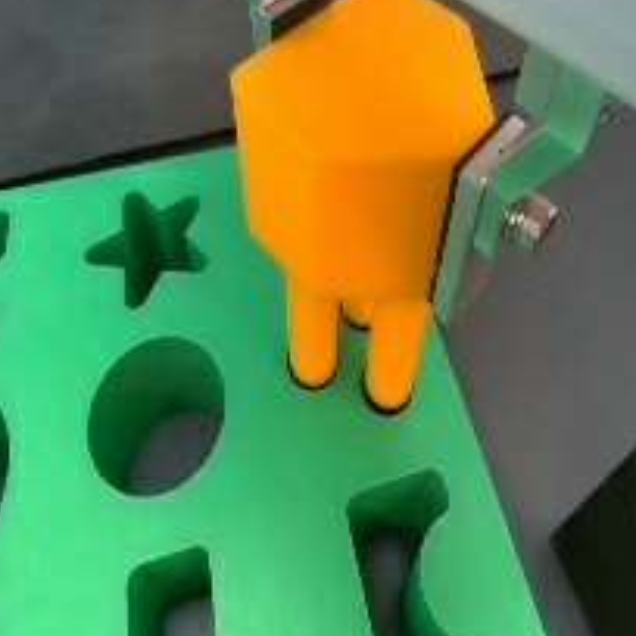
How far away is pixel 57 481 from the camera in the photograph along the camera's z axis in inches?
7.10

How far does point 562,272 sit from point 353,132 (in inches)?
9.09

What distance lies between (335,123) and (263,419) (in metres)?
0.10

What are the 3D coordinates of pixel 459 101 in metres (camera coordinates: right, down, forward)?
(0.035, -0.040, 0.117)

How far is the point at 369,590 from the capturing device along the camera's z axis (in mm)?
206

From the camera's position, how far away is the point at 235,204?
0.797 ft

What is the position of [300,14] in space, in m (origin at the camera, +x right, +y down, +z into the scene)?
(-0.005, -0.062, 0.132)

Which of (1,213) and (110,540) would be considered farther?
(1,213)

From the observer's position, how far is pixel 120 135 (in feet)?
1.05

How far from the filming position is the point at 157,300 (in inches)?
8.52

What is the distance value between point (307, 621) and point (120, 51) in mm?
281

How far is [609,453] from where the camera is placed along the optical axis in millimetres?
241

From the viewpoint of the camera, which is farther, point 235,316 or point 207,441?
point 207,441

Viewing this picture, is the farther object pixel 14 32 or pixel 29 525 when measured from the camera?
pixel 14 32

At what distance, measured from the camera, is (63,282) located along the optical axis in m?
0.22

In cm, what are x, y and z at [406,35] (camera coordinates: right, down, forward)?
(2.4, -5.7, 13.0)

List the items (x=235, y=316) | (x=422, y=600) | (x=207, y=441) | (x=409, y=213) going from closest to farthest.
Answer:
(x=409, y=213)
(x=422, y=600)
(x=235, y=316)
(x=207, y=441)

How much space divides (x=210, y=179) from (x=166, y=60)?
0.11 m

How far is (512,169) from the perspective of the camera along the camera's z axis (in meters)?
0.10

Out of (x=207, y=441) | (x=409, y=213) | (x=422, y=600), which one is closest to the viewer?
(x=409, y=213)

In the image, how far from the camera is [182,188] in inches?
9.74

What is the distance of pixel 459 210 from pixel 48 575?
15.8 cm

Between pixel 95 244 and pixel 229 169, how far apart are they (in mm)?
70
